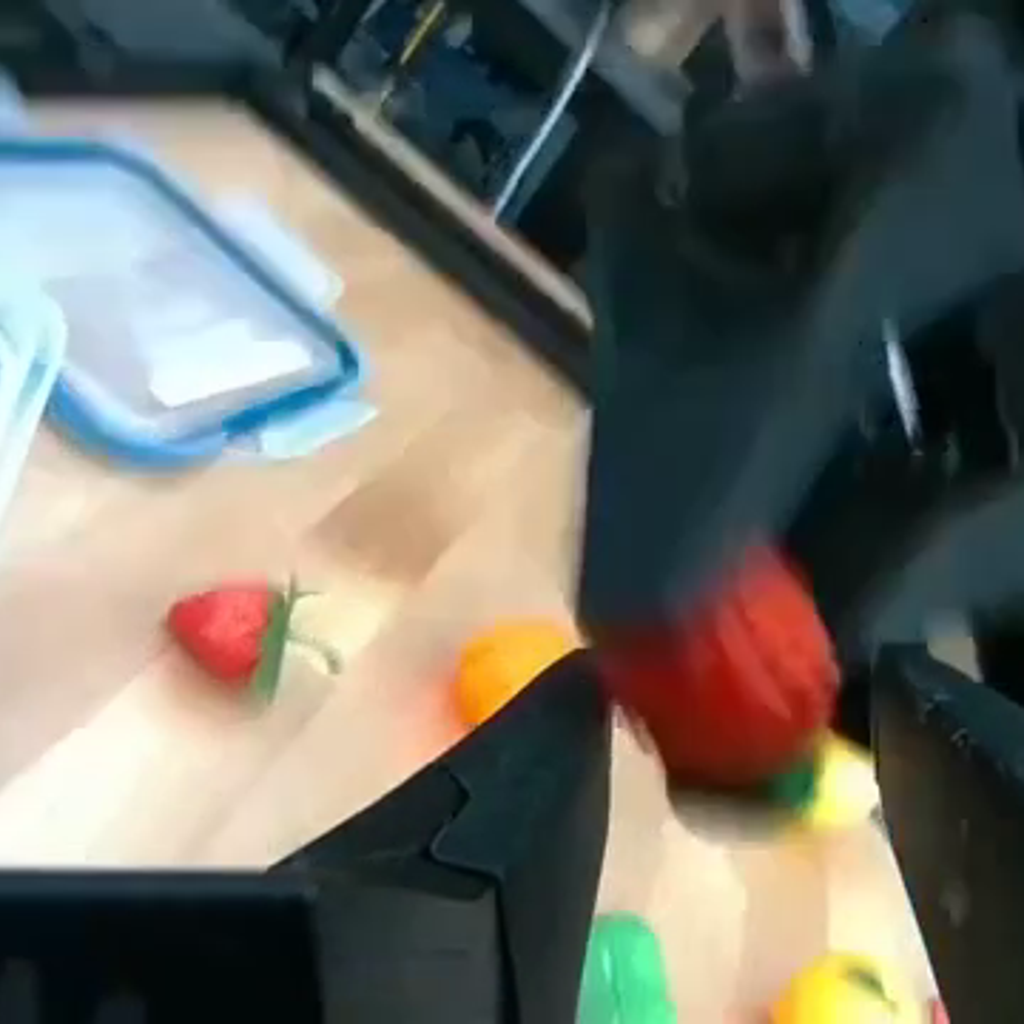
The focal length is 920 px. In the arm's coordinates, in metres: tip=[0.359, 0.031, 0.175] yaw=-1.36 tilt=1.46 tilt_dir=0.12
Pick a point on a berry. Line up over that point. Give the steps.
Berry: at (715, 669)
Where the gripper would land: below the picture
Offset right in the picture ≈ -0.010 m
Offset up in the picture ≈ -0.013 m (as if seen from straight overhead; perspective puts the point's pixel above the landing spot)
Picture right, in the arm's axes = (cos(yaw), sin(yaw)) = (cos(-1.36), sin(-1.36)) = (0.209, -0.978)
Picture up, in the arm's axes = (-sin(yaw), cos(yaw)) = (0.978, 0.209)
Move = offset right × picture right + offset up × picture up = -0.010 × (0.209, -0.978) + (-0.013) × (0.978, 0.209) = (-0.015, 0.007) m
New position = tip + move = (0.359, 0.031) + (-0.015, 0.007) = (0.344, 0.038) m
Distance to move = √((-0.015)² + 0.007²) = 0.017 m
Already lined up (within 0.02 m)? 0.017 < 0.02, so yes
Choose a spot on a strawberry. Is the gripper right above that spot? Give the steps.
Strawberry: at (248, 632)
Where the gripper would land: below the picture
Offset right in the picture ≈ -0.040 m
Offset up in the picture ≈ 0.144 m
Picture right, in the arm's axes = (cos(yaw), sin(yaw)) = (cos(-1.36), sin(-1.36)) = (0.209, -0.978)
Picture up, in the arm's axes = (-sin(yaw), cos(yaw)) = (0.978, 0.209)
Move = offset right × picture right + offset up × picture up = -0.040 × (0.209, -0.978) + 0.144 × (0.978, 0.209) = (0.132, 0.069) m
New position = tip + move = (0.359, 0.031) + (0.132, 0.069) = (0.491, 0.100) m
Distance to move = √(0.132² + 0.069²) = 0.149 m
Lined up (within 0.02 m)? 0.149 ≥ 0.02, so no
